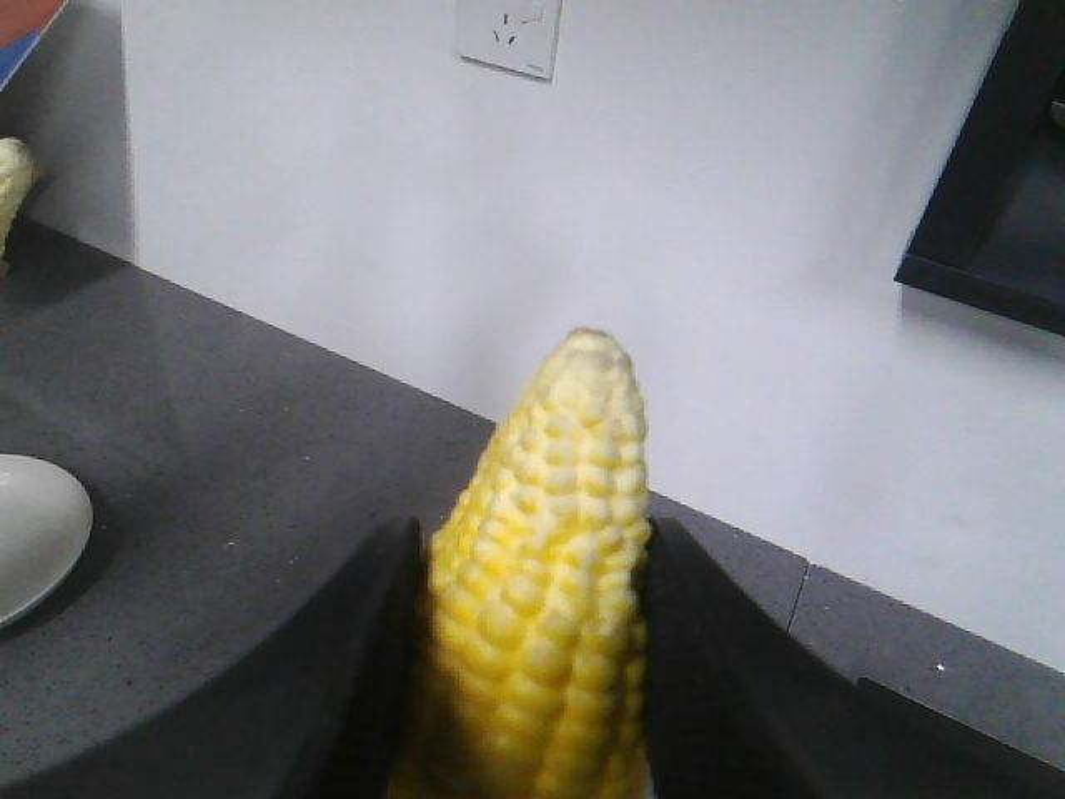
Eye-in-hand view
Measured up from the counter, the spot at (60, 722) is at 0 millimetres.
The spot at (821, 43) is 418 millimetres above the counter.
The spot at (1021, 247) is 336 millimetres above the counter.
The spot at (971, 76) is 417 millimetres above the counter.
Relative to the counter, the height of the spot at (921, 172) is 350 millimetres.
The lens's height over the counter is 531 millimetres.
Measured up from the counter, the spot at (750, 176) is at 317 millimetres.
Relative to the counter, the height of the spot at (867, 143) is 361 millimetres.
